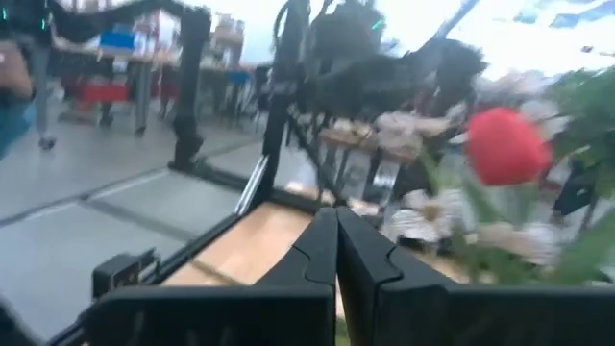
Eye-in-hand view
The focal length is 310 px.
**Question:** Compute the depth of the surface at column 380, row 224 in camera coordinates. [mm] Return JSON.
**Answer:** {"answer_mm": 723}

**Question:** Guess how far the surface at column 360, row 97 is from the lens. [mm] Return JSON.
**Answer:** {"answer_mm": 336}

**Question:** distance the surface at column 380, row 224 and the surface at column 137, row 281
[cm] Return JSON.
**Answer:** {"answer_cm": 50.8}

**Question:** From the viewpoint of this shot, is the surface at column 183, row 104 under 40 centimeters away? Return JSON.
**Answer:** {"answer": false}

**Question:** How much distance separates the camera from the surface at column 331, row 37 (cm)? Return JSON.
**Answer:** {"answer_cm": 34.6}

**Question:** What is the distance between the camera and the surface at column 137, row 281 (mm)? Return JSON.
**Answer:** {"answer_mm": 388}

